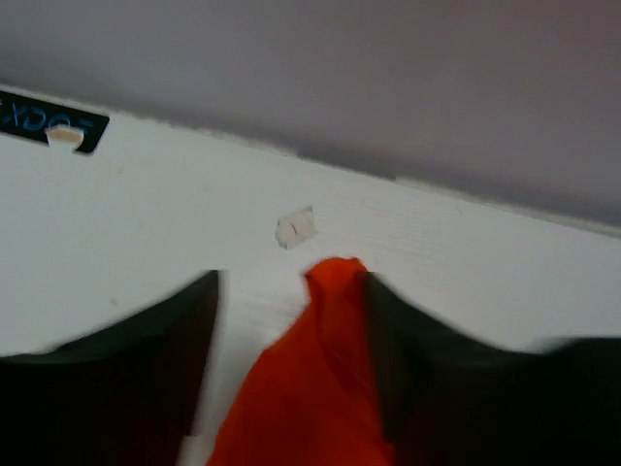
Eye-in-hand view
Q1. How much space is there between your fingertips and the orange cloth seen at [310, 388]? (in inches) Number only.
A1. 2.8

